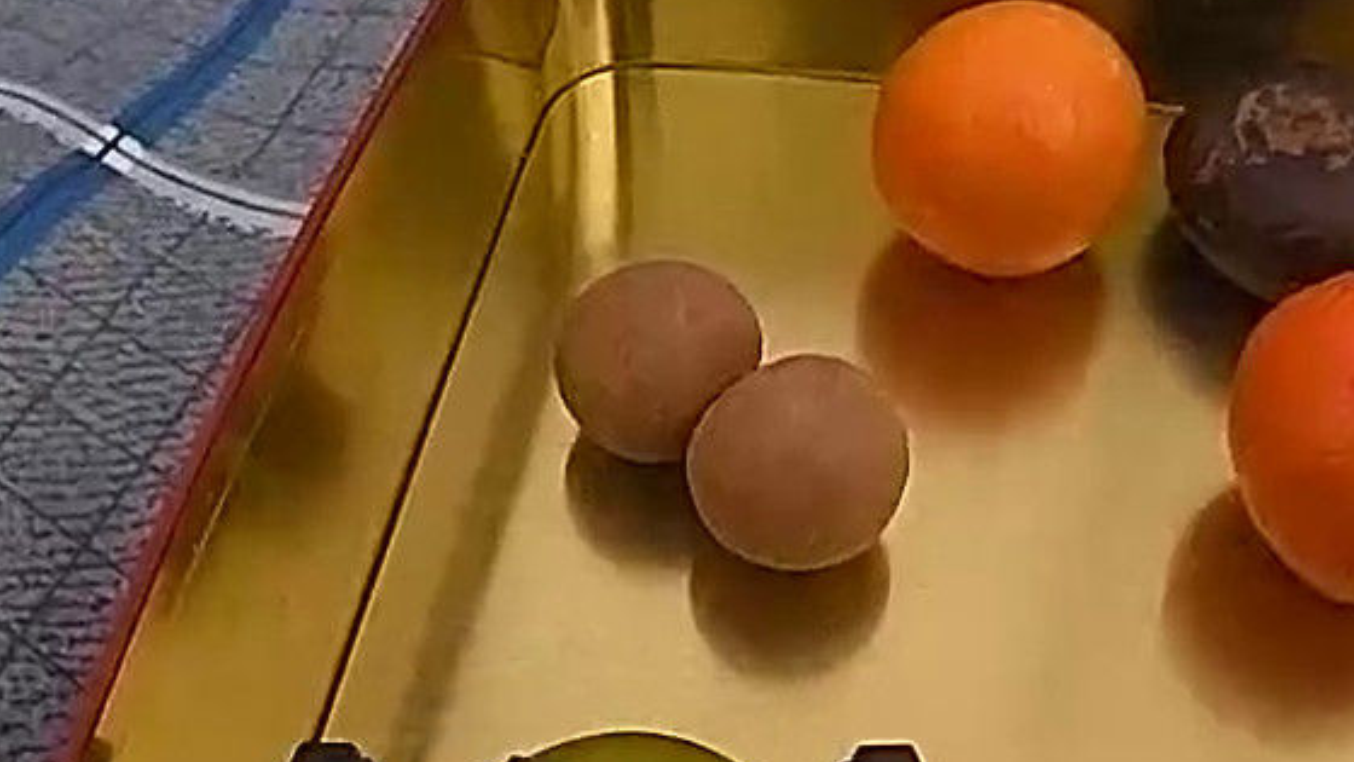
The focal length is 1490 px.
Query: Checking: how far is the plaid cloth from my camera right now?
Result: 25.2 centimeters
Query: Report the depth value at the brown fruit located at (x=801, y=460).
Result: 16.2 centimeters
Query: What's the minimum gripper opening that fits around the brown fruit located at (x=801, y=460)?
Result: 2.5 centimeters
